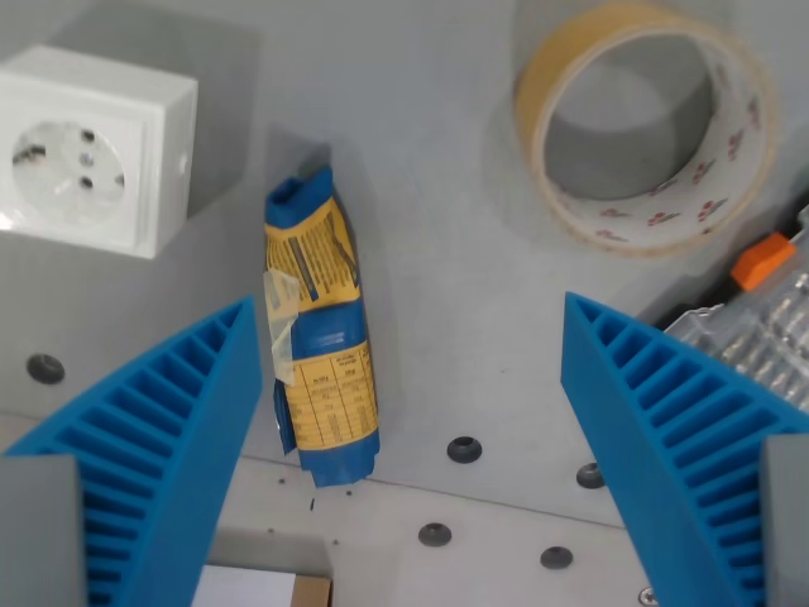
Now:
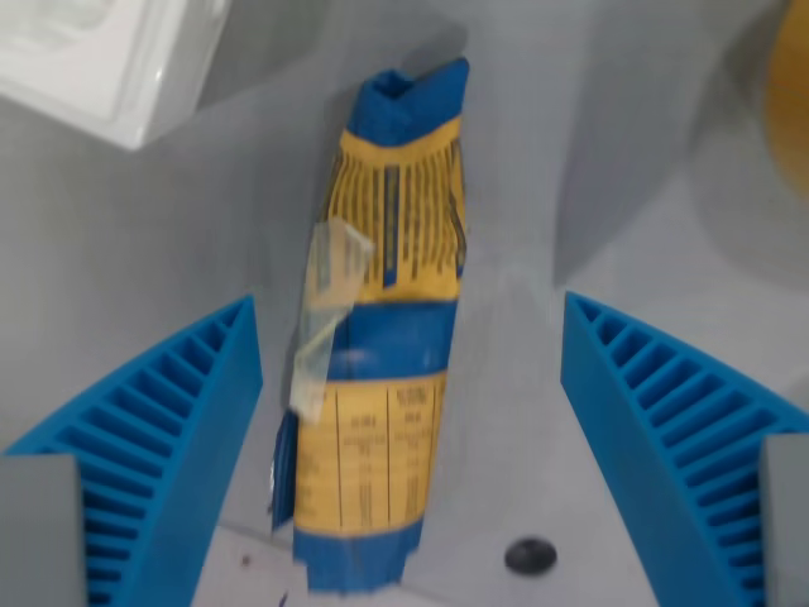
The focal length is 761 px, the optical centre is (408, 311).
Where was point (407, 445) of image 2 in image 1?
[351, 389]
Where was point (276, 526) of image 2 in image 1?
[287, 451]
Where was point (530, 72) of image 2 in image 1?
[372, 158]
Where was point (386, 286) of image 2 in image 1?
[313, 299]
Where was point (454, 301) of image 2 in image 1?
[359, 299]
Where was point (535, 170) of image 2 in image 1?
[392, 211]
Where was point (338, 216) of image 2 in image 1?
[272, 268]
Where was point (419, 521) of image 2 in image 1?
[373, 433]
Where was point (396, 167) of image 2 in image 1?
[294, 237]
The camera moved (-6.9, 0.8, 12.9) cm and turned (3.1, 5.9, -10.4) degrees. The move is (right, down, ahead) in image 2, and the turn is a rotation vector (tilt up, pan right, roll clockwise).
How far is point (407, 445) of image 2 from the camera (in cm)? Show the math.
In image 1: (351, 389)
Lens distortion: small
With the camera's turn undone = (351, 389) rotated by (-3.1, -5.9, 10.4) degrees = (254, 413)
Parallax in x = 254 - 407 = -153 px
Pixels from centre = 254 - 408 = -154 px
Depth = (focal length × move right - pixels from centre × move ahead) / parallax = (761 × (-6.9) - (-154) × 12.9) / (-153) = (-5250.9 - (-1986.6)) / (-153) = -3264.3 / (-153) = 21.3 cm
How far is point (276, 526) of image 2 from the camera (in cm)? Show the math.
In image 1: (287, 451)
Lens distortion: small
With the camera's turn undone = (287, 451) rotated by (-3.1, -5.9, 10.4) degrees = (175, 465)
Parallax in x = 175 - 276 = -101 px
Pixels from centre = 175 - 408 = -233 px
Depth = (focal length × move right - pixels from centre × move ahead) / parallax = (761 × (-6.9) - (-233) × 12.9) / (-101) = (-5250.9 - (-3005.7)) / (-101) = -2245.2 / (-101) = 22.2 cm
